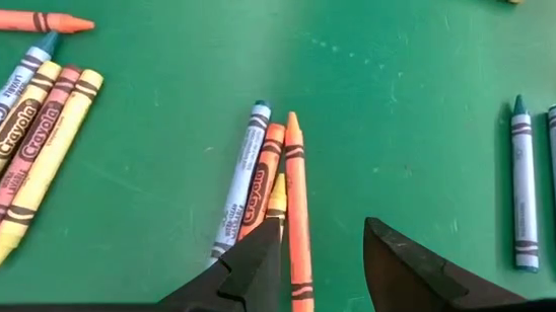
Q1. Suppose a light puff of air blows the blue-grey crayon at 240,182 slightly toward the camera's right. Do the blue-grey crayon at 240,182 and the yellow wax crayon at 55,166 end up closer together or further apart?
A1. further apart

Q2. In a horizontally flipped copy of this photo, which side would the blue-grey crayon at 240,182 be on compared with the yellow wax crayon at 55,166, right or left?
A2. left

